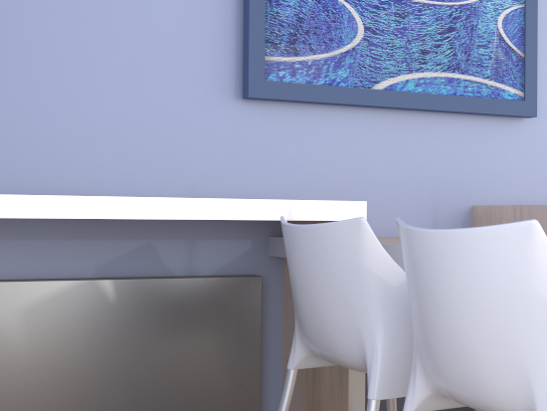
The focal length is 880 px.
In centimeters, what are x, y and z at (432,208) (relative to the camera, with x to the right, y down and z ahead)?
(61, 1, 341)

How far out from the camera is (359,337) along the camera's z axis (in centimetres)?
213

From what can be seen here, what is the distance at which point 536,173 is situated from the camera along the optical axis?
3.63m

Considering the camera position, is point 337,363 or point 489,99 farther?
point 489,99

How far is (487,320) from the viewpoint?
1.65 m

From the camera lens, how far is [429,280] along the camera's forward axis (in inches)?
69.5

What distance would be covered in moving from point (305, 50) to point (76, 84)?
0.81m

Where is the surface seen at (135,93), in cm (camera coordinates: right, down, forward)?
(-46, -37, 290)

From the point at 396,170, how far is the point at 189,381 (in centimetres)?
112

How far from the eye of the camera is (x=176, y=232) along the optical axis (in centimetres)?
296

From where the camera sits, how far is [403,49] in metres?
3.27

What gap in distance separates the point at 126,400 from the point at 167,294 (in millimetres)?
361

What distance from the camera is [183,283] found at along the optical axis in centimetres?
288

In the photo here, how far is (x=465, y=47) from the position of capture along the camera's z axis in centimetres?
339

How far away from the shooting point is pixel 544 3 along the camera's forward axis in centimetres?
365

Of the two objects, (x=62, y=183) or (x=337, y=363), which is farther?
(x=62, y=183)

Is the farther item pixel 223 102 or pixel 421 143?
pixel 421 143

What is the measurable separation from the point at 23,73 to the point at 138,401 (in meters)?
1.10

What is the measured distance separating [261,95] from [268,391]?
1.03 metres

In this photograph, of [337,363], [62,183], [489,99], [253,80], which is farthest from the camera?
[489,99]

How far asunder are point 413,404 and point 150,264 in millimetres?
1231

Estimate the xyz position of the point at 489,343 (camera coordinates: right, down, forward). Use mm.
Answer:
(401, 257, 1656)

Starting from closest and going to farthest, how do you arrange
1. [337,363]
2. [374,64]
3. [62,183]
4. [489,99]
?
[337,363] → [62,183] → [374,64] → [489,99]
